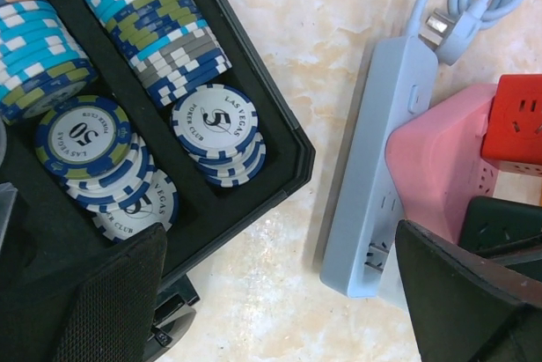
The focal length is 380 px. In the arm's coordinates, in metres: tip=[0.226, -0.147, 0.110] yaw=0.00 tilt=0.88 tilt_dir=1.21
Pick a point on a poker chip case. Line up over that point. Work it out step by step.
Poker chip case: pixel (218, 210)
Spot straight below the gripper: (248, 214)
Offset right in the image ≈ -0.015 m
Offset up in the image ≈ 0.003 m
Image right, in the arm's axes = (cos(yaw), sin(yaw)) = (cos(0.00), sin(0.00)) = (1.000, 0.000)
Image up, in the arm's axes = (-sin(yaw), cos(yaw)) = (0.000, 1.000)
Move = offset right × image right + offset up × image up = -0.015 × (1.000, 0.000) + 0.003 × (0.000, 1.000) = (-0.015, 0.003) m
New position = tip + move = (0.226, -0.147) + (-0.015, 0.003) = (0.211, -0.144) m
Length of the move = √((-0.015)² + 0.003²) = 0.015 m
Already lined up (within 0.02 m)? 0.015 < 0.02, so yes
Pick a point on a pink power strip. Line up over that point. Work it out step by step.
Pink power strip: pixel (441, 173)
Spot straight below the gripper: (248, 214)
Offset right in the image ≈ 0.120 m
Offset up in the image ≈ 0.019 m
Image right, in the arm's axes = (cos(yaw), sin(yaw)) = (cos(0.00), sin(0.00)) = (1.000, 0.000)
Image up, in the arm's axes = (-sin(yaw), cos(yaw)) = (0.000, 1.000)
Move = offset right × image right + offset up × image up = 0.120 × (1.000, 0.000) + 0.019 × (0.000, 1.000) = (0.120, 0.019) m
New position = tip + move = (0.226, -0.147) + (0.120, 0.019) = (0.346, -0.128) m
Length of the move = √(0.120² + 0.019²) = 0.121 m
Already lined up (within 0.02 m)? 0.121 ≥ 0.02, so no
